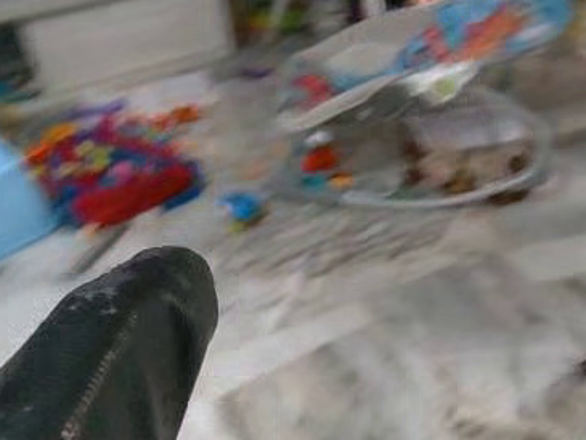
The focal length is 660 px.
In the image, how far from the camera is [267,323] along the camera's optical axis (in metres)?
1.213

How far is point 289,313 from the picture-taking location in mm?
1224

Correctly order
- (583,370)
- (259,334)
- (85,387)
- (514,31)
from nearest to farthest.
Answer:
(85,387), (583,370), (259,334), (514,31)

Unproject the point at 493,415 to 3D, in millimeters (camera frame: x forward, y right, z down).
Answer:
(989, 314, 308)

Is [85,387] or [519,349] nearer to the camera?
[85,387]

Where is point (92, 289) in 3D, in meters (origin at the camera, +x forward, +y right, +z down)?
(0.084, -0.025, 0.009)

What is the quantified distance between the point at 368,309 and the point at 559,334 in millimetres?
347

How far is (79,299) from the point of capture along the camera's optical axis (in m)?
0.082

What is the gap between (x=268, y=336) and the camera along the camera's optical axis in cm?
118.7

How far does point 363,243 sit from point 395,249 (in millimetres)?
70

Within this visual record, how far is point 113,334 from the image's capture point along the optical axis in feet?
0.237

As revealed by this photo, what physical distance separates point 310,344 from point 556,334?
0.435 m

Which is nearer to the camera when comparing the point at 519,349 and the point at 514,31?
the point at 519,349

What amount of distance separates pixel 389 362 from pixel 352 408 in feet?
0.366

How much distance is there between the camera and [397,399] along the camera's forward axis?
3.402 feet

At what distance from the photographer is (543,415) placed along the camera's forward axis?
0.974 metres

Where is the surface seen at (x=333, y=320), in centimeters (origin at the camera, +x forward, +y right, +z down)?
(119.7, 7.3, 18.6)

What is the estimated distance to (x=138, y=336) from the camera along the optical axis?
7.5cm

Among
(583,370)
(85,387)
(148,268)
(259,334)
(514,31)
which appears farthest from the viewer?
(514,31)

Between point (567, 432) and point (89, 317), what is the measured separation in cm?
102.5

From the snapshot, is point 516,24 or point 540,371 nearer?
point 540,371

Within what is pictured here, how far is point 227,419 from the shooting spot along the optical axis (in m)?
1.057

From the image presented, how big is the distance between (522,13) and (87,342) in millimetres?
1525
